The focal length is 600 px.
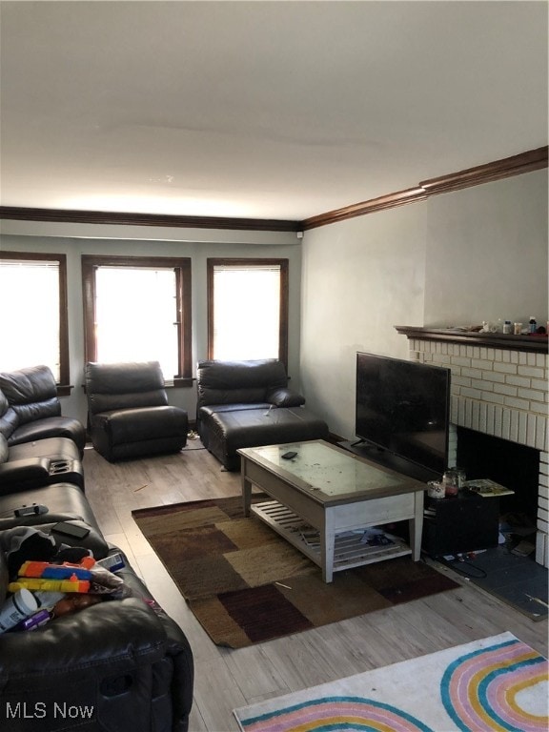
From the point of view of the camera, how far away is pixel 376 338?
541 centimetres

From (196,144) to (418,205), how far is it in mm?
2134

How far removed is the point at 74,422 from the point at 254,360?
2.05 metres

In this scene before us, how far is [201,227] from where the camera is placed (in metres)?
6.22

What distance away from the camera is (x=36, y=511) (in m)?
2.94

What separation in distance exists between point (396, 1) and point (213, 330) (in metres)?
5.22

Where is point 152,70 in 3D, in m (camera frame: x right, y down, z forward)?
(-0.45, -1.09, 2.19)

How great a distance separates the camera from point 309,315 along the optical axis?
22.2 ft

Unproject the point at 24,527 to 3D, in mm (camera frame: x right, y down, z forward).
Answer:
(-1025, 662, 2449)

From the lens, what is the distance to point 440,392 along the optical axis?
3.65 metres

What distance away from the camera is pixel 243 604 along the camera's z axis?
10.0 feet

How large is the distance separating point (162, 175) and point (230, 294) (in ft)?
9.12

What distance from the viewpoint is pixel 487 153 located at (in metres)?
3.49

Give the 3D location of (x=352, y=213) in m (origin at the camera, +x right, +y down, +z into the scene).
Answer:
(0.73, -1.43, 5.61)

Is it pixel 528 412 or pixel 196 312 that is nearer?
pixel 528 412

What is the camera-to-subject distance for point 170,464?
553cm

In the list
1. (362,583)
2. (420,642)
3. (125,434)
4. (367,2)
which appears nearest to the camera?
(367,2)

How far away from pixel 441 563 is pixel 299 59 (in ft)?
9.12

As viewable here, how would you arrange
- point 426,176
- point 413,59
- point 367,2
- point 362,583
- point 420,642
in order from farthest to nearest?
point 426,176
point 362,583
point 420,642
point 413,59
point 367,2

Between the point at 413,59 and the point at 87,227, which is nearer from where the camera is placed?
the point at 413,59

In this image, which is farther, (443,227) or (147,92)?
(443,227)

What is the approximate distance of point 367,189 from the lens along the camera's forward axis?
463 centimetres

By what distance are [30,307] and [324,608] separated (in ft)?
14.5
